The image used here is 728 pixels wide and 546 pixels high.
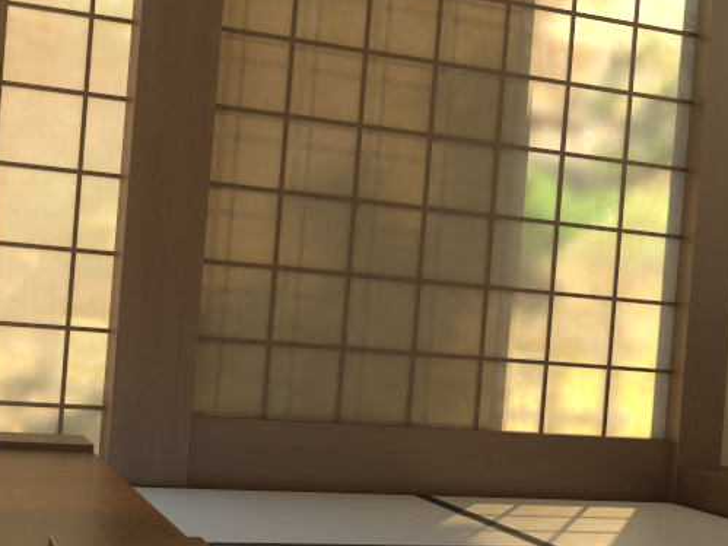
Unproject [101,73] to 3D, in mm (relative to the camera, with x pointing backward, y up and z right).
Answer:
(-4218, 636, -840)

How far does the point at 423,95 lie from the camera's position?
446 cm

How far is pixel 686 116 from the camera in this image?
480cm

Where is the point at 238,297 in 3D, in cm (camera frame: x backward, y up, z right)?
(-424, -8, -41)

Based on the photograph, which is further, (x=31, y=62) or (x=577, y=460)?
(x=577, y=460)

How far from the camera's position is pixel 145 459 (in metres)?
4.04

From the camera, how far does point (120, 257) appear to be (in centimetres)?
407

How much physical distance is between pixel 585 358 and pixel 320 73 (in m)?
1.39

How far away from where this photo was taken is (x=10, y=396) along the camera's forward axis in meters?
4.11

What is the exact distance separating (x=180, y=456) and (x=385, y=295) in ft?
2.91

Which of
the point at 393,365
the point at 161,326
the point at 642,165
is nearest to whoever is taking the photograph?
the point at 161,326

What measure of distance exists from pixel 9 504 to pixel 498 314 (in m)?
3.34

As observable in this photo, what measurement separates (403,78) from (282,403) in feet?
3.86

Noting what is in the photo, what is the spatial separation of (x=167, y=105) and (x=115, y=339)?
743 millimetres

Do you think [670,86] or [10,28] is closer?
[10,28]

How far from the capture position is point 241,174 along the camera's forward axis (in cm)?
425

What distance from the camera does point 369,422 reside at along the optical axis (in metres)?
4.38

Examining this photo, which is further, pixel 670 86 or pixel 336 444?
pixel 670 86

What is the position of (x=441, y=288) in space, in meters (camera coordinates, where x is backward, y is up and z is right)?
(-4.47, -0.05, 0.27)

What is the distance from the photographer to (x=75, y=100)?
4.19m

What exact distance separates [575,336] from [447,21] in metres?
1.20

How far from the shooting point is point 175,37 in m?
4.09

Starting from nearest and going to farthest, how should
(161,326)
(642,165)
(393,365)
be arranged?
(161,326)
(393,365)
(642,165)
